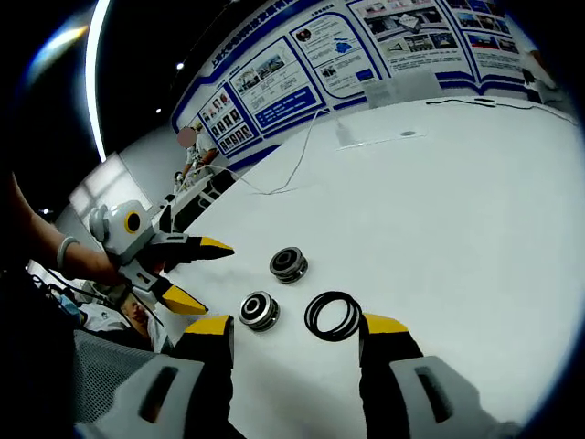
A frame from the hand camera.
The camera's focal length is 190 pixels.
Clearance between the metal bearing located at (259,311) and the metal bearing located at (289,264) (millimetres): 24 millimetres
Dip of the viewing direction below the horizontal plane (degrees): 28°
